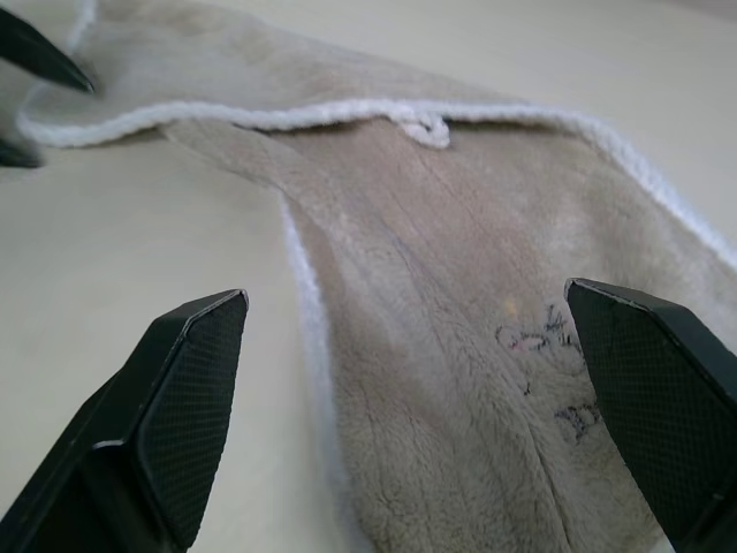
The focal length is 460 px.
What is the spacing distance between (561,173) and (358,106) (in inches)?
4.15

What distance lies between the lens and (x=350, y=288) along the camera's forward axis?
16.6 cm

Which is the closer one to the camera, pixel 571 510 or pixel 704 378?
pixel 704 378

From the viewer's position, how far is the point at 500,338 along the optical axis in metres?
0.15

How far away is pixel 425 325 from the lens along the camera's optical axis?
0.16 m

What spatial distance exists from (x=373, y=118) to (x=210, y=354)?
0.608 ft

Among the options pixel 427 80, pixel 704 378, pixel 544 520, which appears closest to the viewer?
pixel 704 378

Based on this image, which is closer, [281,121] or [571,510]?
[571,510]

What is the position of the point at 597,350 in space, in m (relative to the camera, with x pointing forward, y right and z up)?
(0.090, 0.047, -0.015)

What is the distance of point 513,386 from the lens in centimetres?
14.1

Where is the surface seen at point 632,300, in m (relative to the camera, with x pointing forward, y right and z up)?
(0.080, 0.048, -0.004)

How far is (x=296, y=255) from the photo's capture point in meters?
0.17

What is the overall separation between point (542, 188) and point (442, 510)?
0.476 ft

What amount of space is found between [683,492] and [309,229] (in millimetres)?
145

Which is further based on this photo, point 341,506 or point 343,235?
point 343,235

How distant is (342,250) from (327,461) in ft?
0.26

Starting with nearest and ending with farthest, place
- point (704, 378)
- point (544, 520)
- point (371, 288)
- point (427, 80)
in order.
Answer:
point (704, 378) < point (544, 520) < point (371, 288) < point (427, 80)

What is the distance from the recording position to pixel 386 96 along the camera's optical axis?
0.25m

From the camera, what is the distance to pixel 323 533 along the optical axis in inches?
4.58

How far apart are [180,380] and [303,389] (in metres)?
0.08

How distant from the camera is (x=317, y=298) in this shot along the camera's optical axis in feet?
0.54

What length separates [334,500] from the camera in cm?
12.1

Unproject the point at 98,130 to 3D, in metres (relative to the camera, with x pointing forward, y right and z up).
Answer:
(0.220, -0.129, 0.071)
